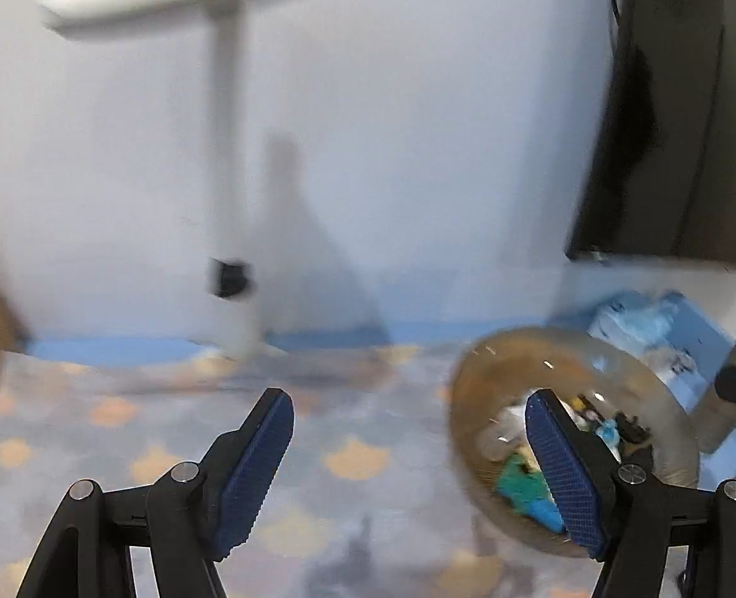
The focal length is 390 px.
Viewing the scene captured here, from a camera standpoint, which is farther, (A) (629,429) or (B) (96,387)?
(B) (96,387)

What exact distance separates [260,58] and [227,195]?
0.144m

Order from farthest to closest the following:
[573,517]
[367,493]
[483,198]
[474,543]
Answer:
1. [483,198]
2. [367,493]
3. [474,543]
4. [573,517]

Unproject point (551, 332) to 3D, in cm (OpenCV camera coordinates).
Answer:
(20.6, 3.9, 40.6)

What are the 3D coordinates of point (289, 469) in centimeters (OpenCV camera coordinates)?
(-7.2, 15.1, 32.1)

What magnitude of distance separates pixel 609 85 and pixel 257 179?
38.1 centimetres

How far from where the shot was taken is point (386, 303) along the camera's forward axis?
0.494 m

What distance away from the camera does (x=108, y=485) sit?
0.887 ft

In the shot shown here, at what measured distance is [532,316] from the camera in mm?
562

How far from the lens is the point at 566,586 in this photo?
0.217 meters

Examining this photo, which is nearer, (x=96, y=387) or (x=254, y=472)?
(x=254, y=472)

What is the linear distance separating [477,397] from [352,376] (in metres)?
0.132

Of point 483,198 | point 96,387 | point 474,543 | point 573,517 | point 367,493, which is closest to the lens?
point 573,517

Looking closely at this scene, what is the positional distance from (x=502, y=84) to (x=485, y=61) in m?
0.035

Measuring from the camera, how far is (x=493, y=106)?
38.7cm

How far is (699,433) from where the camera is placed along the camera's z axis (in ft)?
1.095

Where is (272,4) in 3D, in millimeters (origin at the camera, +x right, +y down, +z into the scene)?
(-101, -283, 293)

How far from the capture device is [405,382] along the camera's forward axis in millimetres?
420

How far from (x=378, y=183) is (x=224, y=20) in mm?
238

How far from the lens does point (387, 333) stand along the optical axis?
517 millimetres

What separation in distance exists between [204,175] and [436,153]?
0.253 m

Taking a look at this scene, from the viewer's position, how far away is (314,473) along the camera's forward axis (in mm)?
320

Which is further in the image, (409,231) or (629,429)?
(409,231)
